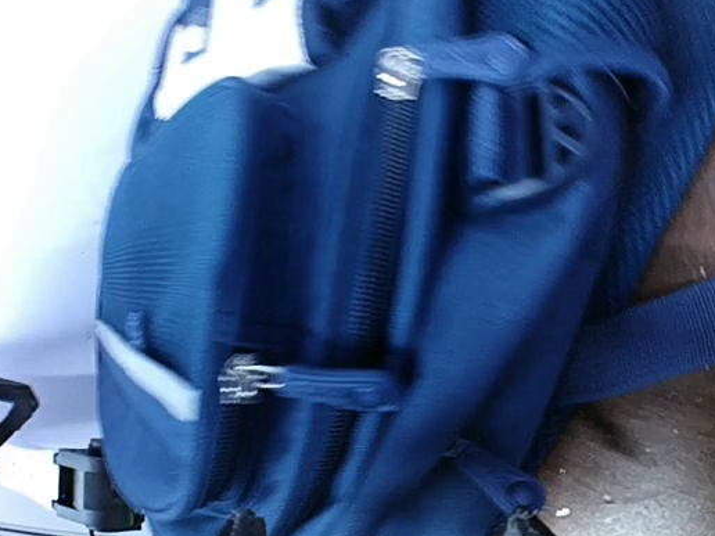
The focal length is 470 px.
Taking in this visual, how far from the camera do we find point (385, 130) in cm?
11.9

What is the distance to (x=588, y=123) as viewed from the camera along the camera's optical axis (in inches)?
3.90

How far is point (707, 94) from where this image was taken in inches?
4.57

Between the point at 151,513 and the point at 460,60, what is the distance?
176mm

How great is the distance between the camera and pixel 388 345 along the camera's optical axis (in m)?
0.117

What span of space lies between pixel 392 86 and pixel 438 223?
0.128 ft

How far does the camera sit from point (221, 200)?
0.121 m

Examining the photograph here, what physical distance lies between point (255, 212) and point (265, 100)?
34 millimetres

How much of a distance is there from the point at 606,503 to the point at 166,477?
0.473 feet

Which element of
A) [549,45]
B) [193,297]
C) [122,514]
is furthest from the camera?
[122,514]

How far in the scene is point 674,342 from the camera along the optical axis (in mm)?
116

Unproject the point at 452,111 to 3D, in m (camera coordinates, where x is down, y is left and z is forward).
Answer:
(-0.040, -0.024, 0.114)

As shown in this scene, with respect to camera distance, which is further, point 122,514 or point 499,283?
point 122,514

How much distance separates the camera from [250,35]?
0.162 m

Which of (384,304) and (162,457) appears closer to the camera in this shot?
(384,304)

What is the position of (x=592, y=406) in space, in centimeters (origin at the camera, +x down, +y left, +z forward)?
(4.7, -7.9, 14.1)

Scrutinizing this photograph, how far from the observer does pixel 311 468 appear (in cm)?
11.7

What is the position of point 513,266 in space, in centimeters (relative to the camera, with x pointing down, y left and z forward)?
(0.0, -3.7, 10.7)

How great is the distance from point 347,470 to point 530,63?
114 mm

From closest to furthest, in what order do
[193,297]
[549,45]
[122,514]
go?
[549,45]
[193,297]
[122,514]

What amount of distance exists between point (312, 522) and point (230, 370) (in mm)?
50

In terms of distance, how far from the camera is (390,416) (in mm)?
114

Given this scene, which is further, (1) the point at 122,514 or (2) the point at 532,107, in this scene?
(1) the point at 122,514
